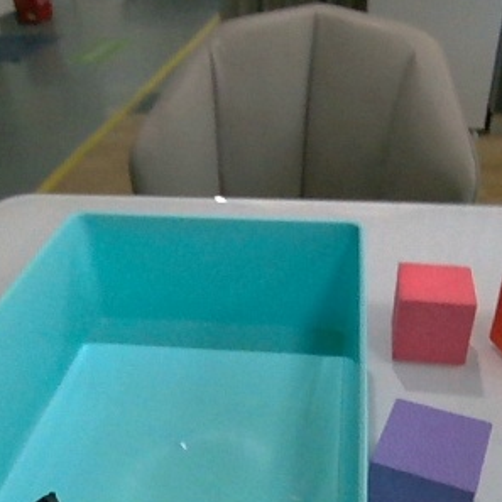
Against the pink block at (433, 294), is the turquoise bin at (163, 377) positioned right or left in this shot?
=> left
To bring the pink block at (433, 294) over to the turquoise bin at (163, 377), does the robot need to move it down or up in the image?
=> down
Is the pink block at (433, 294) small enough across to fit between gripper fingers set to 1.5 inches? Reply YES or NO.
=> NO
